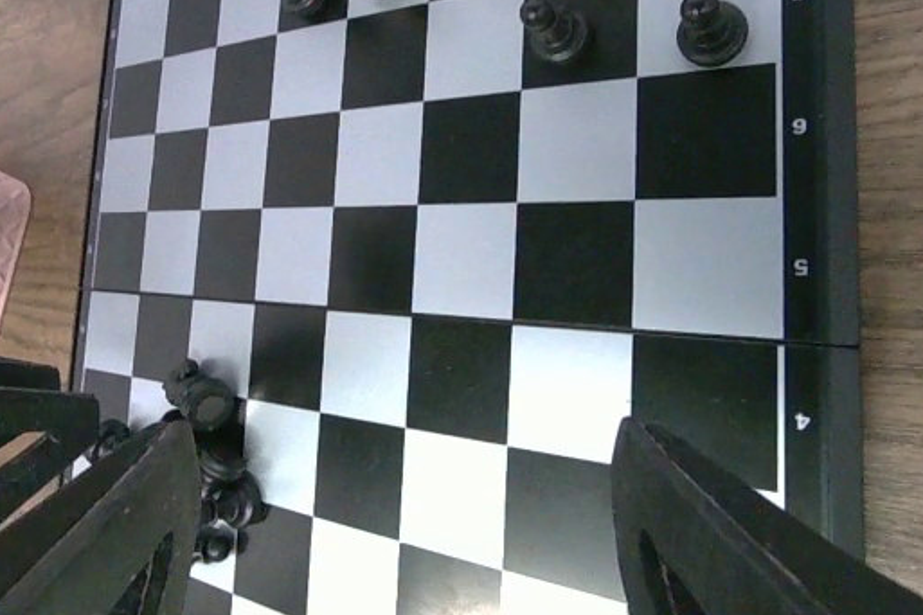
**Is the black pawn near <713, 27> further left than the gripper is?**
No.

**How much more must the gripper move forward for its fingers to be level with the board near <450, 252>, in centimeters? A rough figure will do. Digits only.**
11

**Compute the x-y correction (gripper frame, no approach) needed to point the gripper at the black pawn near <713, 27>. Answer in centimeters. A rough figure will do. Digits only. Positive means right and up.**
7, 4

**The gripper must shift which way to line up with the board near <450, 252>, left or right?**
right

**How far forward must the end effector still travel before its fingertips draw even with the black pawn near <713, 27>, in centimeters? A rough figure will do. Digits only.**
9

